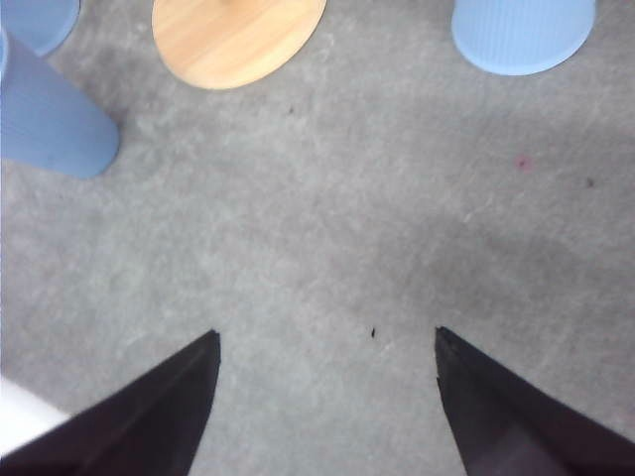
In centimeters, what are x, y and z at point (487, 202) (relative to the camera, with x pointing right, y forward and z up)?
(9.6, 26.7, 2.0)

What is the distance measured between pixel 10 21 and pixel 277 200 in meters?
0.309

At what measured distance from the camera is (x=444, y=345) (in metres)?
0.114

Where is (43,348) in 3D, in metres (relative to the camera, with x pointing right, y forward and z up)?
(-0.212, 0.338, -0.084)

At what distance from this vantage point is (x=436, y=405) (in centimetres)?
25.0

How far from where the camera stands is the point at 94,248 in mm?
346

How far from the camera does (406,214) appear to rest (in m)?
0.280

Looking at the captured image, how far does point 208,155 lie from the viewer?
13.19 inches

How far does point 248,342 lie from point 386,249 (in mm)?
107

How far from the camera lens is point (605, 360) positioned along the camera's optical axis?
231 mm

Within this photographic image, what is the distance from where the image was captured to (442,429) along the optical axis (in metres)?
0.246

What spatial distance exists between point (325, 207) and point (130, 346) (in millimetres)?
169

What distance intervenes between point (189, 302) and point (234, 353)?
5.0 cm

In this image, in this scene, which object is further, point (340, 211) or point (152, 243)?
point (152, 243)

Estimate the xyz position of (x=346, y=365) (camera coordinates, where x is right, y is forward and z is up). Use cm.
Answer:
(1.2, 26.9, -7.7)

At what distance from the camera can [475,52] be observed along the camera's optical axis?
0.280m

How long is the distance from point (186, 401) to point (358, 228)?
199 mm

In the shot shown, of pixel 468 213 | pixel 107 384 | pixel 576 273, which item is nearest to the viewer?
pixel 576 273

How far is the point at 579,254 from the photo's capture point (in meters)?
0.246

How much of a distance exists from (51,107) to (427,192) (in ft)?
0.812

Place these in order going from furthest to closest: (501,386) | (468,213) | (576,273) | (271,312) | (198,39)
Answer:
(198,39)
(271,312)
(468,213)
(576,273)
(501,386)

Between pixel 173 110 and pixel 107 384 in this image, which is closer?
pixel 107 384
